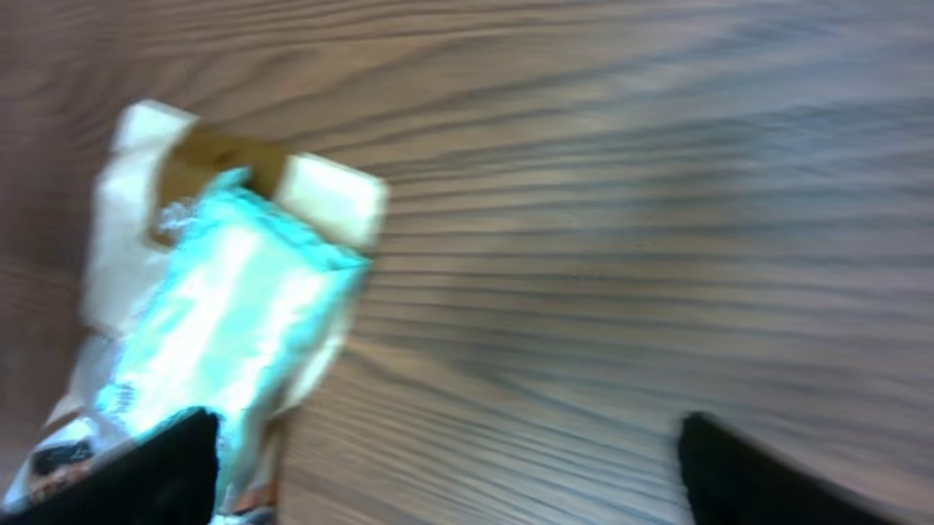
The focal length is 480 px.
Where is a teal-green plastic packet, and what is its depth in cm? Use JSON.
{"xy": [254, 286], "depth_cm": 17.7}
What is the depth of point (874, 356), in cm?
12.9
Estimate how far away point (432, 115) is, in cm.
17.6
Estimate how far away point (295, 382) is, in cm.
20.0
